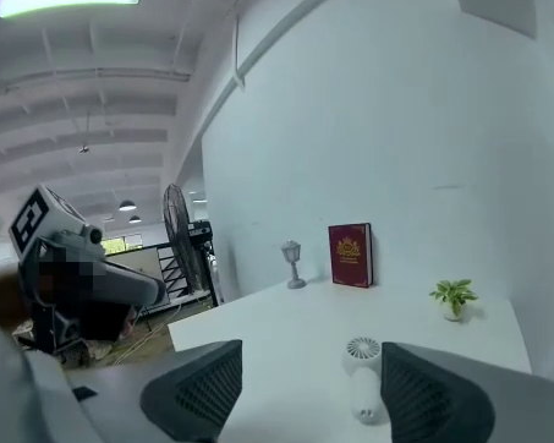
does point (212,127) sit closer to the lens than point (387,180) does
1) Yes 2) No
2) No

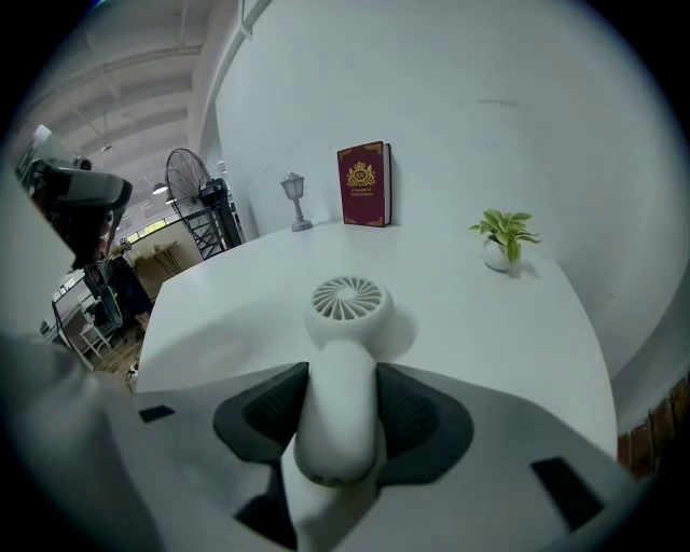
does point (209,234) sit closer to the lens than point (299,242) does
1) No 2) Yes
1) No

